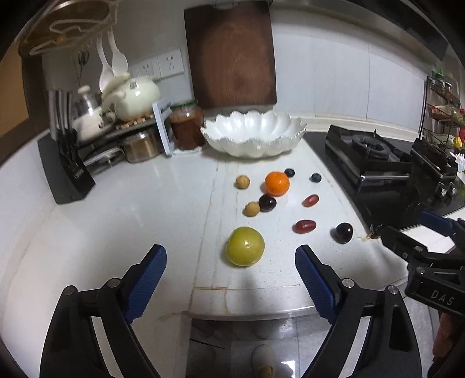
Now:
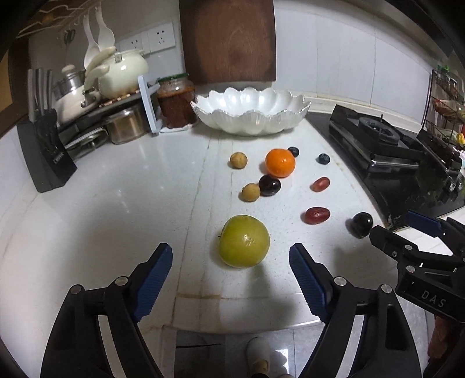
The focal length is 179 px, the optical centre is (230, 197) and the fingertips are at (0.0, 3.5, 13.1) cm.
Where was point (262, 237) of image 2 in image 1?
[258, 242]
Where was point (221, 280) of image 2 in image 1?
[228, 276]
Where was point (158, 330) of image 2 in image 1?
[178, 316]
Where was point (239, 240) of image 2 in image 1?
[241, 245]
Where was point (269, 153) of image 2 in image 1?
[268, 176]
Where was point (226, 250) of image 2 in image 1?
[232, 253]
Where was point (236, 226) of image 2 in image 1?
[239, 234]
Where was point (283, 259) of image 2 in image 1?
[276, 260]
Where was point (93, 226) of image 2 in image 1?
[109, 236]
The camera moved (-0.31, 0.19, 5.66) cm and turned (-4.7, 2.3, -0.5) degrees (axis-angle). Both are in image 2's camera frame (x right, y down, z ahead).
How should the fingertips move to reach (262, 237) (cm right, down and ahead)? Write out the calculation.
In image 1: (258, 242)
Lens distortion: small
With the camera's turn undone = (258, 242) rotated by (4.7, -2.3, 0.5) degrees = (250, 227)
Disparity in x = 250 − 262 = -12 px
Pixels from centre = 250 − 230 = 20 px
Depth = (focal length × move right − pixels from centre × move ahead) ÷ disparity = (179 × (-0.31) − 20 × 5.66) ÷ (-12) = (-55.49 − 113.2) ÷ (-12) = -168.69 ÷ (-12) = 14.1 cm
Right of the camera ≈ 2.6 cm
Down from the camera ≈ 3.3 cm
Offset = (right, down, depth) − fingertips = (2.6, 3.3, 14.1) − (0.0, 3.5, 13.1) = (2.6, -0.2, 1.0) cm
Between the fingers? maybe
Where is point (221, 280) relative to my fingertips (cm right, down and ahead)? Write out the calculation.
In image 1: (228, 276)
Lens distortion: small
With the camera's turn undone = (228, 276) rotated by (4.7, -2.3, 0.5) degrees = (220, 259)
Disparity in y = 259 − 280 = -21 px
Pixels from centre = 259 − 197 = 62 px
Depth = (focal length × move down − pixels from centre × move ahead) ÷ disparity = (179 × 0.19 − 62 × 5.66) ÷ (-21) = (34.01 − 350.92) ÷ (-21) = -316.91 ÷ (-21) = 15.1 cm
Right of the camera ≈ -0.8 cm
Down from the camera ≈ 7.6 cm
Offset = (right, down, depth) − fingertips = (-0.8, 7.6, 15.1) − (0.0, 3.5, 13.1) = (-0.8, 4.1, 2.0) cm
Between the fingers? no
